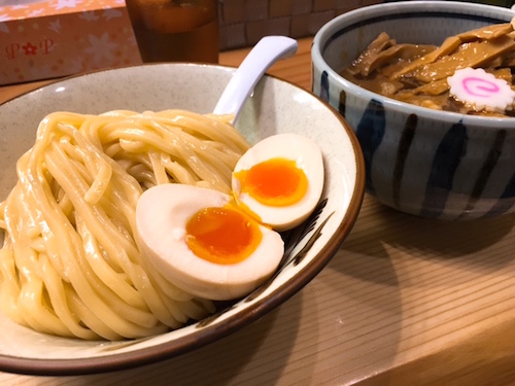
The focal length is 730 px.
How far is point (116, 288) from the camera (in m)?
0.29
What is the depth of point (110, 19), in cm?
48.9
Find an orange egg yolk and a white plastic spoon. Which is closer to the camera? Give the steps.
Orange egg yolk: at (222, 235), depth ≈ 29.2 cm
White plastic spoon: at (253, 72), depth ≈ 37.6 cm
Comparison: 29.2 < 37.6
Closer to the camera: orange egg yolk
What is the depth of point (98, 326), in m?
0.29
